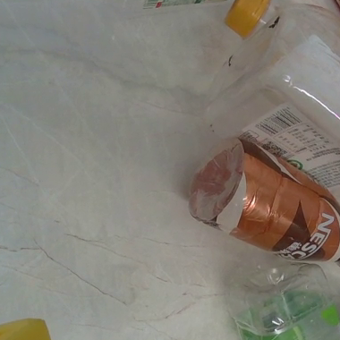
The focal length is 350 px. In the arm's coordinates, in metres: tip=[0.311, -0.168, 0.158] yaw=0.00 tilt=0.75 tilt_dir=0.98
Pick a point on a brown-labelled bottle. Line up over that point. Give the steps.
Brown-labelled bottle: pixel (291, 212)
Where the gripper would land: (119, 291)
Gap right in the image ~ 0.081 m
Gap up in the image ~ 0.046 m
Image right, in the arm's axes = (cos(yaw), sin(yaw)) = (cos(0.00), sin(0.00)) = (1.000, 0.000)
Image up, in the arm's axes = (-sin(yaw), cos(yaw)) = (0.000, 1.000)
Move = gap right * image right + gap up * image up = 0.081 * (1.000, 0.000) + 0.046 * (0.000, 1.000) = (0.081, 0.046) m
Goal = tip + move = (0.311, -0.168) + (0.081, 0.046) = (0.392, -0.122) m
Length of the move = sqrt(0.081**2 + 0.046**2) = 0.093 m
Lined up before the move (within 0.02 m)? 0.093 >= 0.02, so no
